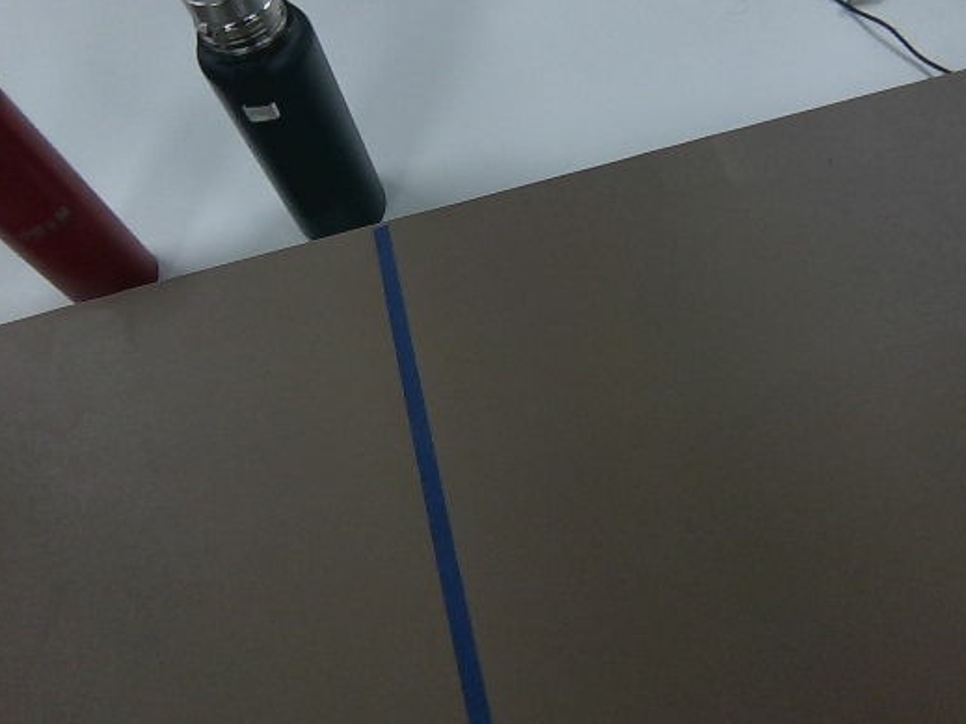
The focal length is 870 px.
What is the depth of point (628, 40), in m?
0.598
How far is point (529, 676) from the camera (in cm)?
36.8
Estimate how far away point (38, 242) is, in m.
0.477
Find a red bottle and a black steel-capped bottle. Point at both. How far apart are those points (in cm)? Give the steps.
Red bottle: pixel (19, 201), depth ≈ 45.2 cm
Black steel-capped bottle: pixel (281, 101), depth ≈ 46.1 cm
Difference in the image plane ≈ 14.6 cm
Depth difference = 46.1 − 45.2 = 0.9 cm
Total distance = √(difference in the image plane² + depth difference²) = √(14.6² + 0.9²) = 14.6 cm
